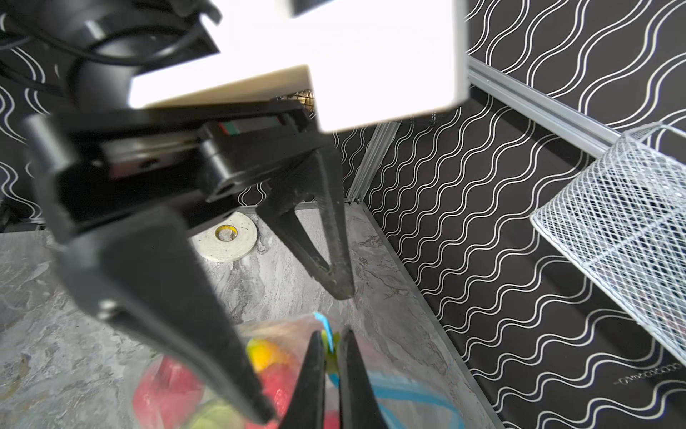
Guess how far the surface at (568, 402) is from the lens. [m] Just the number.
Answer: 0.360
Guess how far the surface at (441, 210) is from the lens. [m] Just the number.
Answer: 0.531
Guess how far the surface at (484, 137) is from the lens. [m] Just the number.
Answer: 0.446
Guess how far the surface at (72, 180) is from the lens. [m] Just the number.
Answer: 0.063
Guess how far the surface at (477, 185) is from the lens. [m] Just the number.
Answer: 0.464
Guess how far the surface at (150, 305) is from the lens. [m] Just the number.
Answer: 0.065
